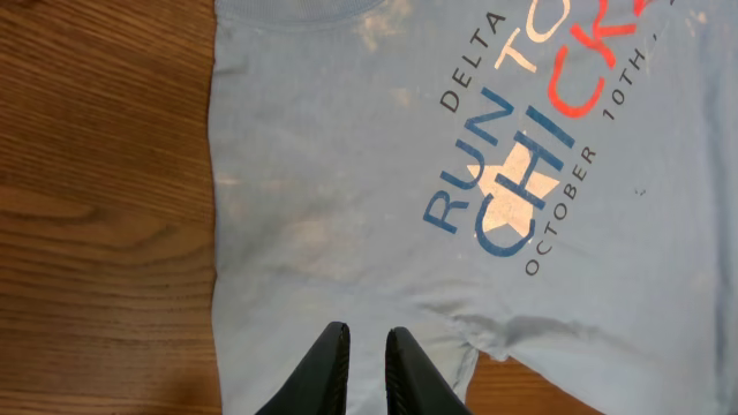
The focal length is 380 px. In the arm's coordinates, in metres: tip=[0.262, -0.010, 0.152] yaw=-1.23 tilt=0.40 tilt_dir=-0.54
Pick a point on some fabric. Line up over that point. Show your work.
Fabric: pixel (475, 148)
Where the gripper would land: (293, 210)
Error right in the picture ≈ 0.134 m
Error up in the picture ≈ 0.040 m
Picture right, in the arm's axes = (cos(yaw), sin(yaw)) = (cos(-1.23), sin(-1.23)) = (0.334, -0.942)
Picture up, in the arm's axes = (-sin(yaw), cos(yaw)) = (0.942, 0.334)
Move = error right × picture right + error up × picture up = 0.134 × (0.334, -0.942) + 0.040 × (0.942, 0.334) = (0.082, -0.113) m
Target = tip + move = (0.262, -0.010) + (0.082, -0.113) = (0.344, -0.123) m
Distance to move = √(0.082² + (-0.113)²) = 0.140 m
Lined up already (within 0.02 m)? 0.140 ≥ 0.02, so no
